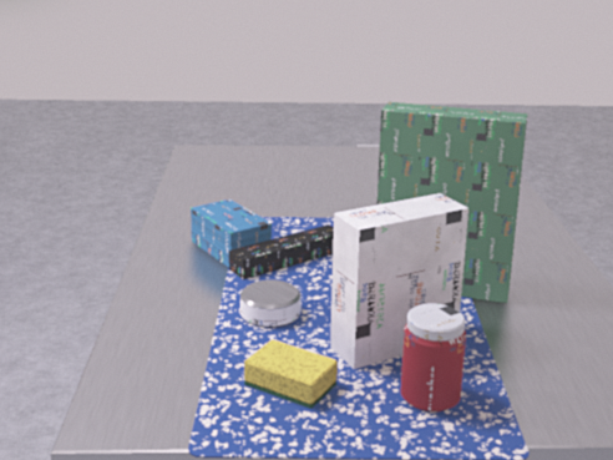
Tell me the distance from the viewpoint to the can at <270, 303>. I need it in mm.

Around 1176 mm.

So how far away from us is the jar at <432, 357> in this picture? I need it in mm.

Around 974 mm.

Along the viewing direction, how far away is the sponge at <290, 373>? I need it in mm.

Around 1017 mm.

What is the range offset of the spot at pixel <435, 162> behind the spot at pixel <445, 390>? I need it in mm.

Around 220 mm.

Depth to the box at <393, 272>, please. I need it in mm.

Around 1065 mm.

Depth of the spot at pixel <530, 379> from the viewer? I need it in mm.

Around 1078 mm.

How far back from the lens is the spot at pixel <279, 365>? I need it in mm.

Around 1032 mm.

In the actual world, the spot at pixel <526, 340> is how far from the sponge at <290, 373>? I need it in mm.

Around 351 mm.

